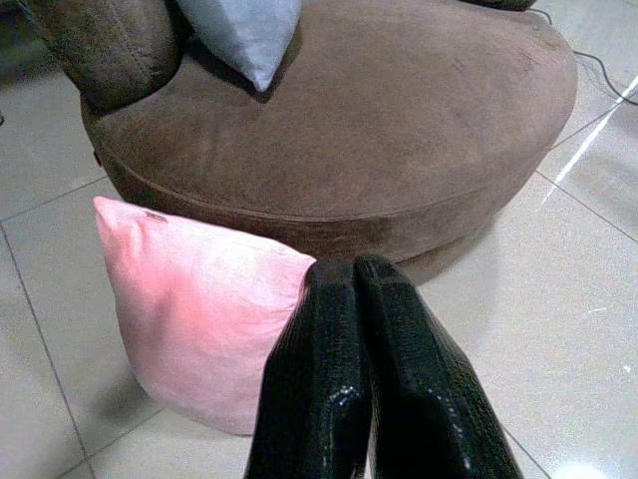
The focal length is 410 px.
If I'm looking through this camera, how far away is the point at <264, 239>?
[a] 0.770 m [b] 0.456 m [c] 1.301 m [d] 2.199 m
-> [b] 0.456 m
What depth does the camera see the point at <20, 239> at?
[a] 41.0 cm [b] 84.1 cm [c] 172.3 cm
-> [b] 84.1 cm
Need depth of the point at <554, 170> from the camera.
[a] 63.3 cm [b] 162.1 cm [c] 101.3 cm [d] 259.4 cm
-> [c] 101.3 cm
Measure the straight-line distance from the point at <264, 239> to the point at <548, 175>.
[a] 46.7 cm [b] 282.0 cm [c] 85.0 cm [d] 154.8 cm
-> [c] 85.0 cm
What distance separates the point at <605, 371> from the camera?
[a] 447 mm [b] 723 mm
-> [b] 723 mm
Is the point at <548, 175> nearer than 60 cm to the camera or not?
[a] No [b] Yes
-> [a] No
